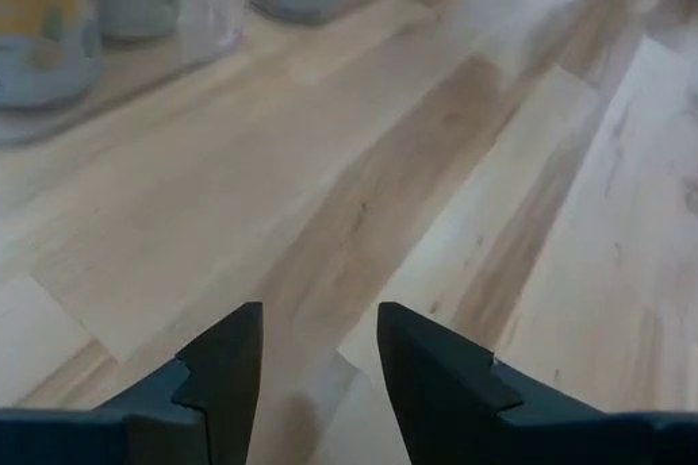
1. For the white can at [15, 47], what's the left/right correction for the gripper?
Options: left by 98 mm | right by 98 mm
left by 98 mm
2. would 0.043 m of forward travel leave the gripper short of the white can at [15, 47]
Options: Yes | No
Yes
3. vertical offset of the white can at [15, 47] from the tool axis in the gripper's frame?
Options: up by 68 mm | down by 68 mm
up by 68 mm
